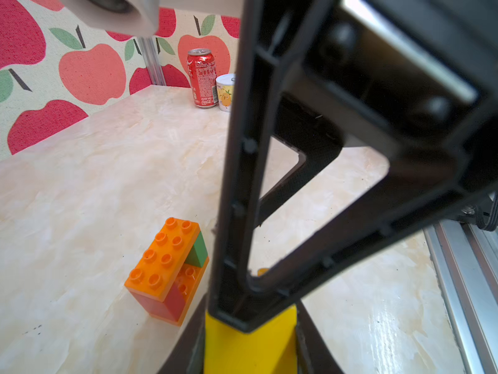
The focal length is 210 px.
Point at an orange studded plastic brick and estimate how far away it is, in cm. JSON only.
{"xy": [151, 279], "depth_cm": 15.9}
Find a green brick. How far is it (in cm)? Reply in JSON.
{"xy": [198, 253], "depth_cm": 20.0}
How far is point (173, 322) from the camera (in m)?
0.18
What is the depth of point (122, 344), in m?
0.18
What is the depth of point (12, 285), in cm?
22.2
